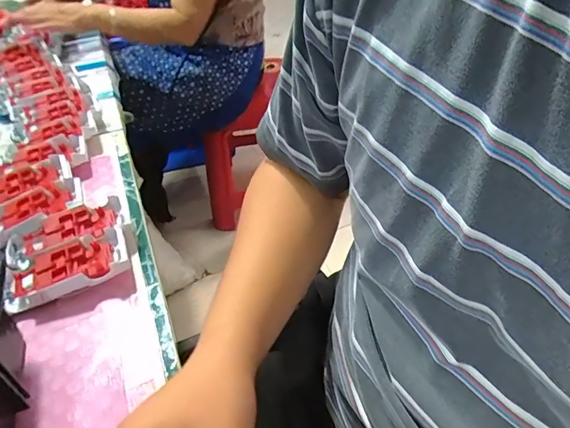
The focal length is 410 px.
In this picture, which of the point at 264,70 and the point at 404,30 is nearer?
the point at 404,30

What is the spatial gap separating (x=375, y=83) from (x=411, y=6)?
0.04 meters

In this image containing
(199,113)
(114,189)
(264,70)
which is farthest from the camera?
(264,70)

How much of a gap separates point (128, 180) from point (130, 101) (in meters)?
0.66

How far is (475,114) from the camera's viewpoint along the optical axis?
0.675 feet

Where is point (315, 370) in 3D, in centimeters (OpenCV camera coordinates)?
(3.4, 16.8, 44.3)

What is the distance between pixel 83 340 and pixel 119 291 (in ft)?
0.19

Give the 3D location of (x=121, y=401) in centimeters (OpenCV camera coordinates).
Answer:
(-13.8, 15.8, 35.3)

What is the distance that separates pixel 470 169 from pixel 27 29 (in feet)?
2.92

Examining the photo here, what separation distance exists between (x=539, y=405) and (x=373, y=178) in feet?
0.57

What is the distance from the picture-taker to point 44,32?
0.79 meters

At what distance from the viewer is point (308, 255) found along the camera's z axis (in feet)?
1.31

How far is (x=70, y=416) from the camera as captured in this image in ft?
1.13

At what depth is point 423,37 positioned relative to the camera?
21.9 centimetres

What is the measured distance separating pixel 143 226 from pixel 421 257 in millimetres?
359

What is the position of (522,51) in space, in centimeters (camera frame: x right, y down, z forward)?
(10.6, -7.3, 18.0)

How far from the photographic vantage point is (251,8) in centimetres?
108.4

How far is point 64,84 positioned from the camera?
2.287 ft

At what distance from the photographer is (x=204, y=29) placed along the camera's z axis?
1.00m

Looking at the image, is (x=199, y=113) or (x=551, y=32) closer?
(x=551, y=32)

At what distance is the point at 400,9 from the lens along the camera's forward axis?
0.763 ft

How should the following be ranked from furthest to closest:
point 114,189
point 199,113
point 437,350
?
point 199,113 → point 114,189 → point 437,350

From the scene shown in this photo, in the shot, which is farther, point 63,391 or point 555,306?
point 63,391
